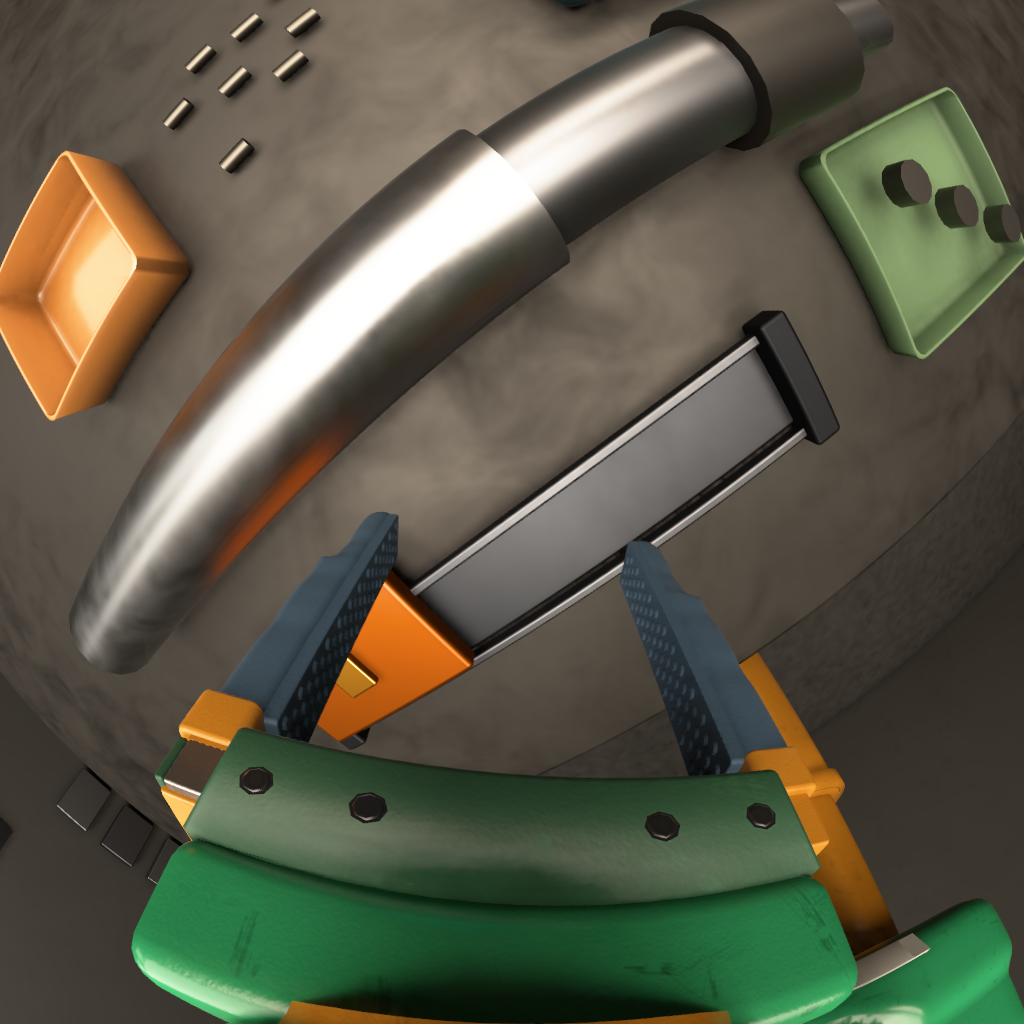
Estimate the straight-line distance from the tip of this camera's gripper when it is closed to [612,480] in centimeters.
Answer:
11.5

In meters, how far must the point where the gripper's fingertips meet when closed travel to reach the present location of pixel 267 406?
0.117

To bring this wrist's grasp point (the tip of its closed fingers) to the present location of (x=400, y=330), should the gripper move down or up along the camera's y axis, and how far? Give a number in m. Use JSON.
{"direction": "up", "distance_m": 0.083}

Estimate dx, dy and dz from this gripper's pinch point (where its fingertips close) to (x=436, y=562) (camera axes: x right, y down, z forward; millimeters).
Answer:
(-47, 18, 125)

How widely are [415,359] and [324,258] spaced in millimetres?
58

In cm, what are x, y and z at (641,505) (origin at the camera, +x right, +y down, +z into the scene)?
(7.5, -0.4, 26.9)

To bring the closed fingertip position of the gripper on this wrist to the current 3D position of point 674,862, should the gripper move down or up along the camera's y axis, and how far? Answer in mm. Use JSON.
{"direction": "down", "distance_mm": 29}

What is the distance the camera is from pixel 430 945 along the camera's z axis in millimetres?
33

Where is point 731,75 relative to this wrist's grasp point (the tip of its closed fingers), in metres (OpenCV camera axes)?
(0.093, -0.199, -0.040)

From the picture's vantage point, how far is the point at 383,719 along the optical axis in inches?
12.69

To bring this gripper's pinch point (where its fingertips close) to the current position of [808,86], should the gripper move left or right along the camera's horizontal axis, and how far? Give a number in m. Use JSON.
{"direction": "right", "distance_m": 0.135}

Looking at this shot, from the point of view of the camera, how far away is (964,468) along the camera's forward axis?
0.263 meters

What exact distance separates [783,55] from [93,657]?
52.9 centimetres

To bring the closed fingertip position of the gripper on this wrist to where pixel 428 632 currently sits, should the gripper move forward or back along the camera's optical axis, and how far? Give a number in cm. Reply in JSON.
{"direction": "forward", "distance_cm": 10.9}

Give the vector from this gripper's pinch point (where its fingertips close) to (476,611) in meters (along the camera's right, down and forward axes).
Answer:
(-0.022, 0.049, 0.128)

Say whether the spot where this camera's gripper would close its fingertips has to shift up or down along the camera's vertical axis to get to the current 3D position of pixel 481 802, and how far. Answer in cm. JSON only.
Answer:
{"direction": "down", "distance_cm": 2.3}

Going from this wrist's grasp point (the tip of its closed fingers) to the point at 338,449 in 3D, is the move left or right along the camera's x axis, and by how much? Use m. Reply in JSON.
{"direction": "left", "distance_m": 0.083}

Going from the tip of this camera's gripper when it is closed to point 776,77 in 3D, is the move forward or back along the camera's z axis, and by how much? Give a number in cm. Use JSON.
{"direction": "back", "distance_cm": 4.7}

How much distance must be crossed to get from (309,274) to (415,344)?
5.4cm

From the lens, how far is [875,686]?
4.770 feet
